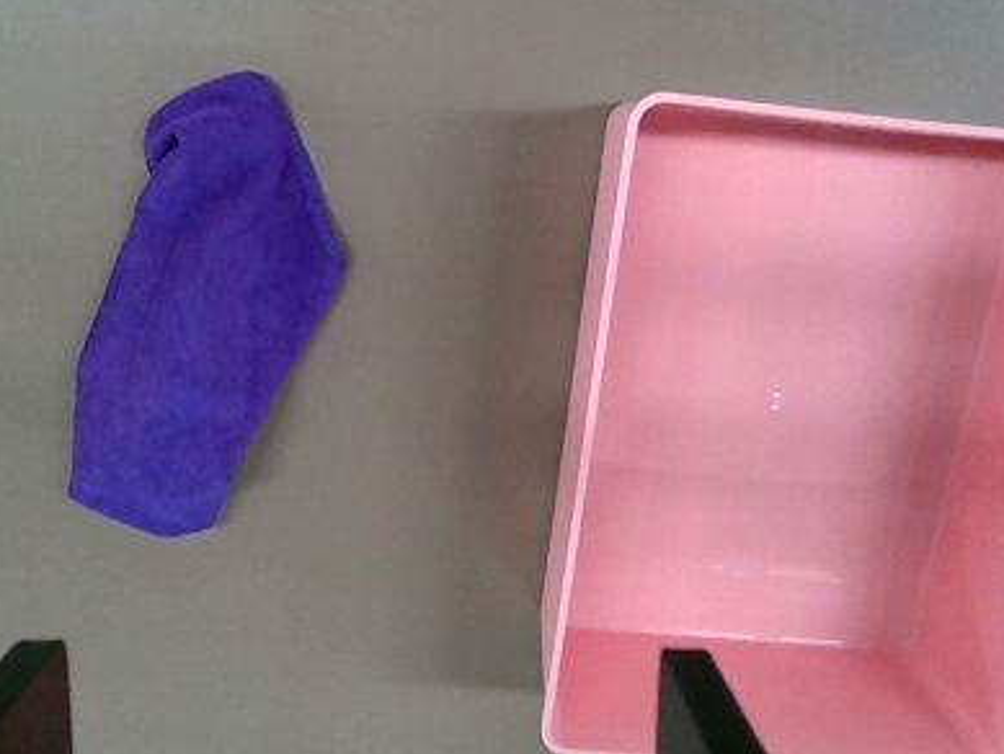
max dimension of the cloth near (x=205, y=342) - 10 inches
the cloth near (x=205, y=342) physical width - 4 inches
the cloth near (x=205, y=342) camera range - 20 inches
